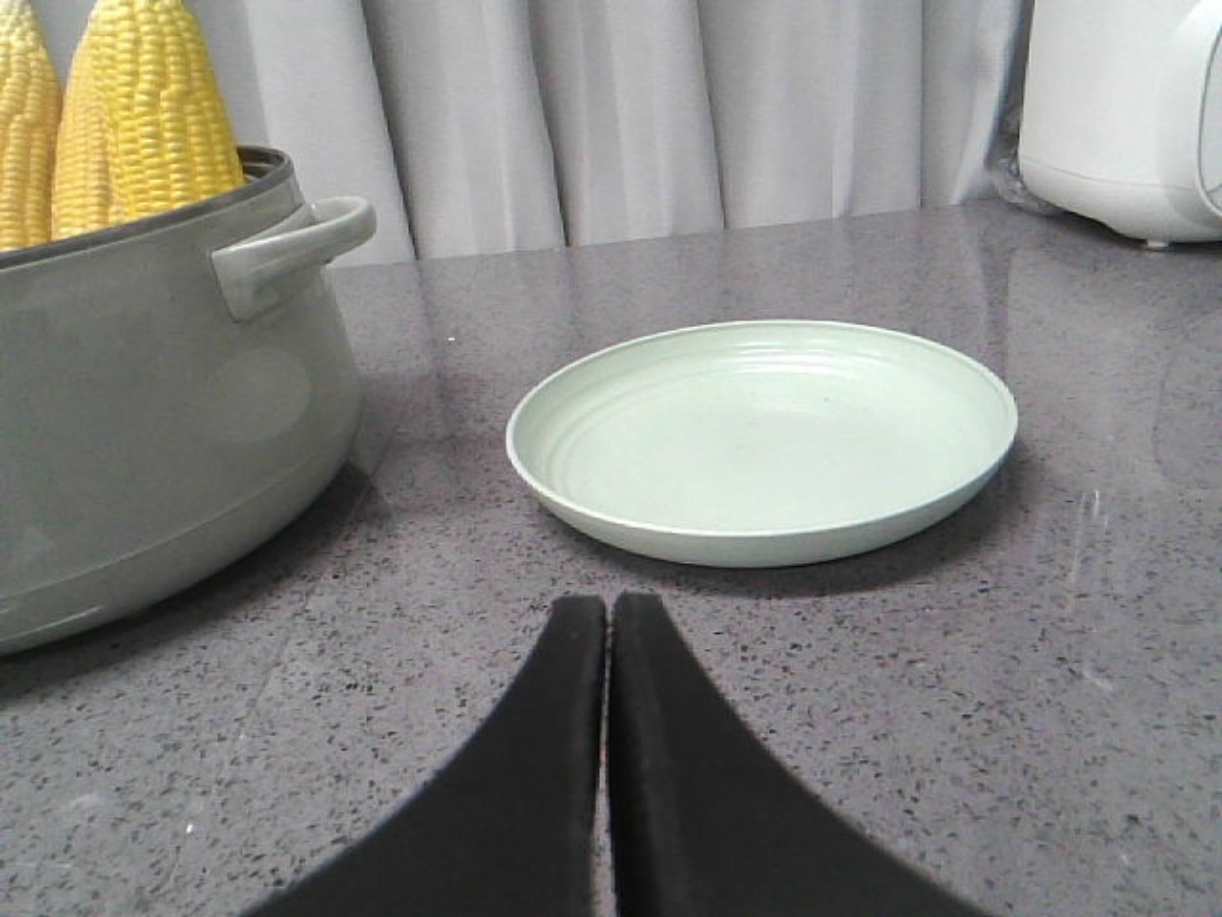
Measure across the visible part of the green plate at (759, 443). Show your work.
Physical span ≈ 18.7 cm
Opposite edges: (506, 443), (1012, 443)
Span in the image = 1012 − 506 = 506 px
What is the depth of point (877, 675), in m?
0.273
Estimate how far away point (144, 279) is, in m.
0.292
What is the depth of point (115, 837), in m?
0.250
